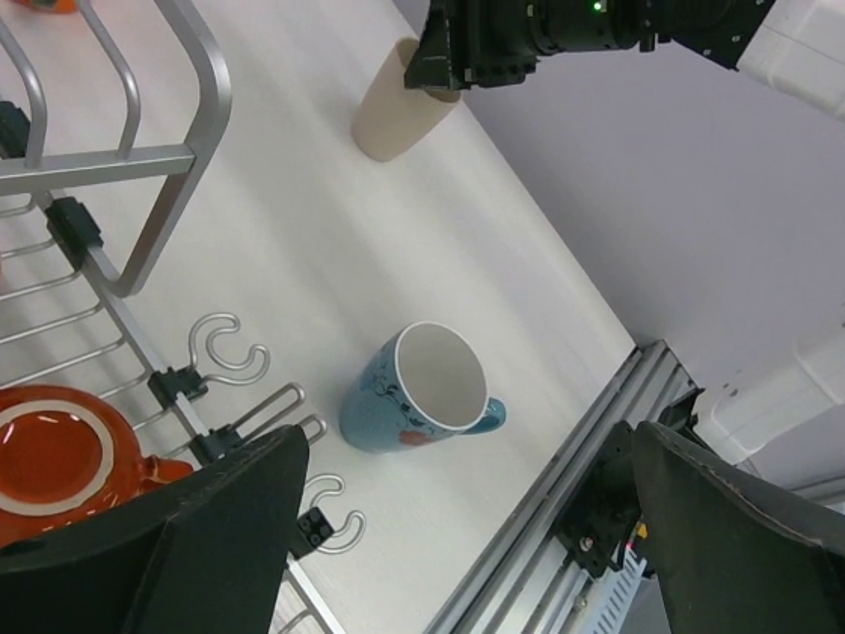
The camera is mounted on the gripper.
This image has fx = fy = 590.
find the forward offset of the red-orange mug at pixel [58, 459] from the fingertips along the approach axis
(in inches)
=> 1.7 in
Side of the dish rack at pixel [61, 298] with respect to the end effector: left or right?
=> Left
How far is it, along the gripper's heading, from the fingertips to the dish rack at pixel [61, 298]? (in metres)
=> 0.185 m
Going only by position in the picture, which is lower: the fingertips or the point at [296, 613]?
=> The point at [296, 613]
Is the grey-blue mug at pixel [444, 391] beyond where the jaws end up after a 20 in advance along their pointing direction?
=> No
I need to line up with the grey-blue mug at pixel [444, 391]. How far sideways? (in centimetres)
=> Left: 1.7 cm
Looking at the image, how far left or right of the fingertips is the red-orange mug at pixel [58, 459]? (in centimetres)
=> Left: 17.1 cm
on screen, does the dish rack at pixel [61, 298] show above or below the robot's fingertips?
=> Above
